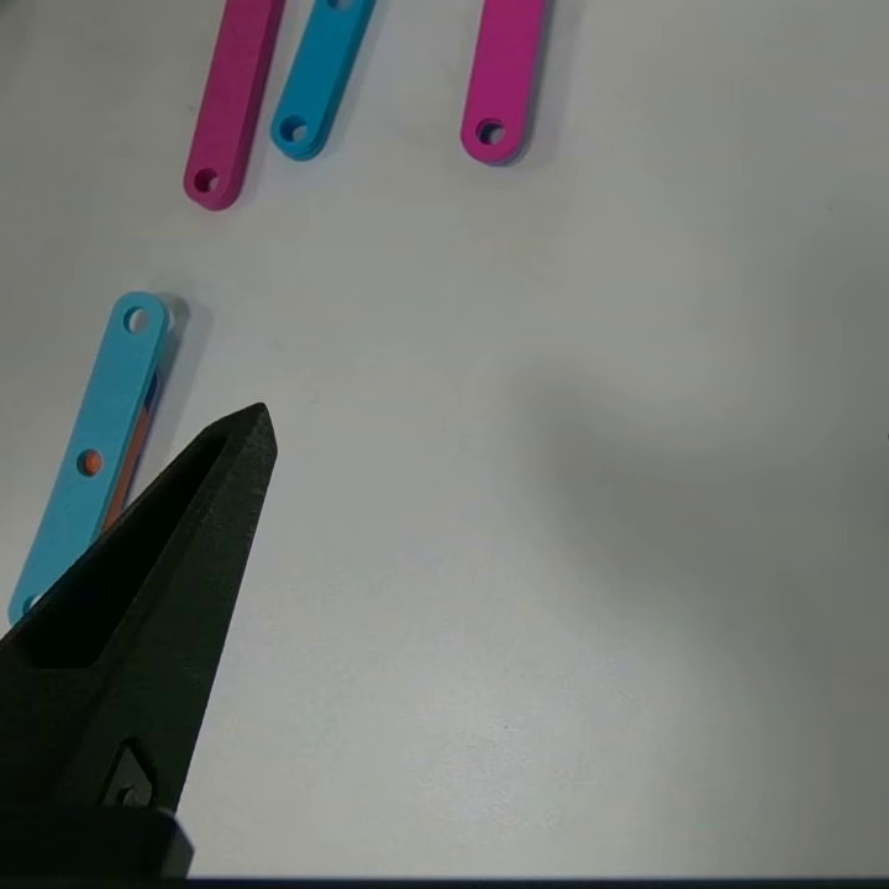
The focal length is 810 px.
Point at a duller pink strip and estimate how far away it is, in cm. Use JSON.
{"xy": [508, 51], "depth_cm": 25.9}
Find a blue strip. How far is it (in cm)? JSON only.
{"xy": [129, 350], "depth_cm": 26.7}
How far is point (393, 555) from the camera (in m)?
0.256
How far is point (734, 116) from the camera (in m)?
0.258
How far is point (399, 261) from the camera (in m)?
0.269
